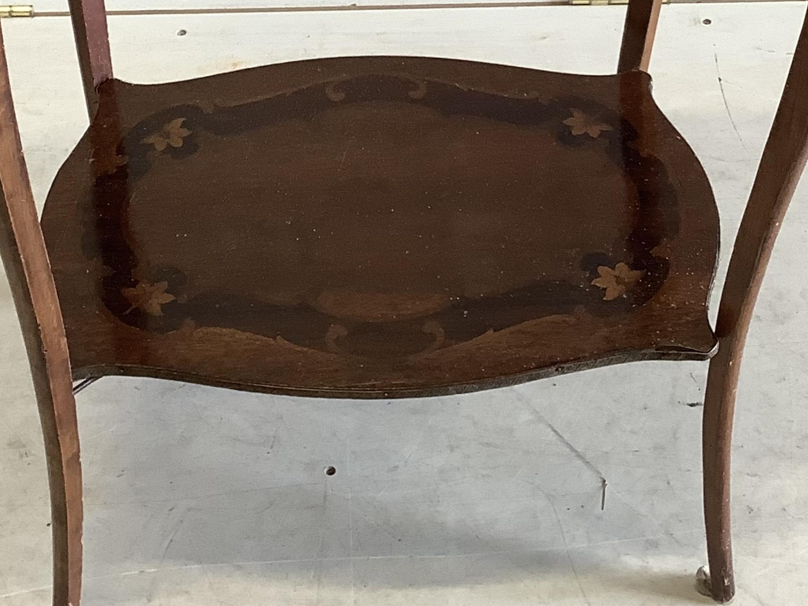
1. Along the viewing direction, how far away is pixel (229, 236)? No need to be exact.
150 centimeters
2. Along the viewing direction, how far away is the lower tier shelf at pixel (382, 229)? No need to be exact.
152 centimeters
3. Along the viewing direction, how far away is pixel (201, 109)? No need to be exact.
164 centimeters
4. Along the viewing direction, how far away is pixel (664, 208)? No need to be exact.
152 centimeters
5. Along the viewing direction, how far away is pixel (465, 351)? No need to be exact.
140 centimeters
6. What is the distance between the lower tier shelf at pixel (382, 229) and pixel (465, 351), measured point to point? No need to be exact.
15 centimeters
